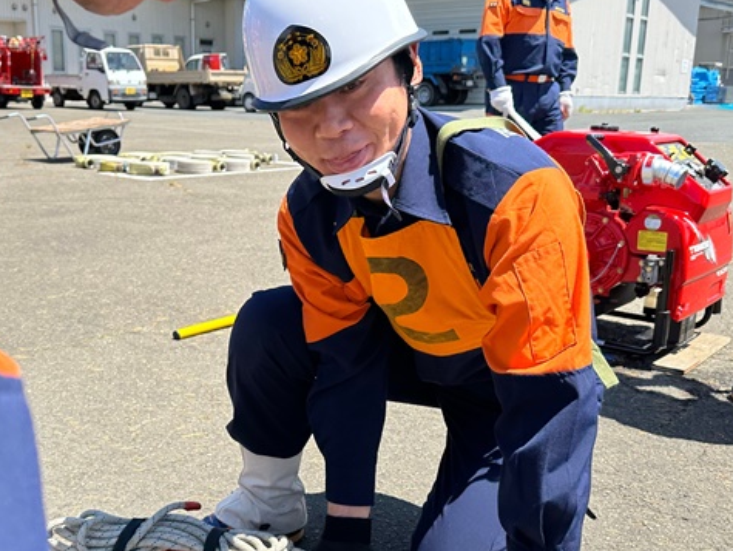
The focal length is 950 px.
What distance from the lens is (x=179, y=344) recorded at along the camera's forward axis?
179 inches

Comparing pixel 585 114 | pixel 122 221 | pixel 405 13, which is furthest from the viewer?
pixel 585 114

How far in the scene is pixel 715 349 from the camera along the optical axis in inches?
189

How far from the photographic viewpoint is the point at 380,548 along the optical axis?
282cm

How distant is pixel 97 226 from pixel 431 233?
5789 mm

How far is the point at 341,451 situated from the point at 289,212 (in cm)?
68

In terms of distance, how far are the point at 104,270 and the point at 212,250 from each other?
3.14 feet

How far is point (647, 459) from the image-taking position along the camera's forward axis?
3498 mm

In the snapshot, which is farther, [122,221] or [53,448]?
[122,221]

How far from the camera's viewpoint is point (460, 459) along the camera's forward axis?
274 centimetres

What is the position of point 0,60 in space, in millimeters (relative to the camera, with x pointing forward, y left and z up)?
(25965, 10137, 5959)

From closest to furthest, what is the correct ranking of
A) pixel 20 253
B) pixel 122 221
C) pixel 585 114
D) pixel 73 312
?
pixel 73 312, pixel 20 253, pixel 122 221, pixel 585 114

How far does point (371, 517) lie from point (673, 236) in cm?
215

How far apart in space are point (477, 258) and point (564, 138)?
2.49 metres

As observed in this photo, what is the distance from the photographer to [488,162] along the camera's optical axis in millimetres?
2202

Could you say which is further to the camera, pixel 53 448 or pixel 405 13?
pixel 53 448

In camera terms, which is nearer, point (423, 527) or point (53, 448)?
point (423, 527)

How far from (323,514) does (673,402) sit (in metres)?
1.82

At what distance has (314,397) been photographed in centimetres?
264

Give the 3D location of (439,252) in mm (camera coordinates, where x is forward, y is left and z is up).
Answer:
(2374, -176, 56)

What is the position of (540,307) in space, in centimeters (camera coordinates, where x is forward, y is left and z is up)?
(195, -35, -7)

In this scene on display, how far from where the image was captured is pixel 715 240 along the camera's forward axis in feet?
14.9

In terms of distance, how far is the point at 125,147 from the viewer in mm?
15132
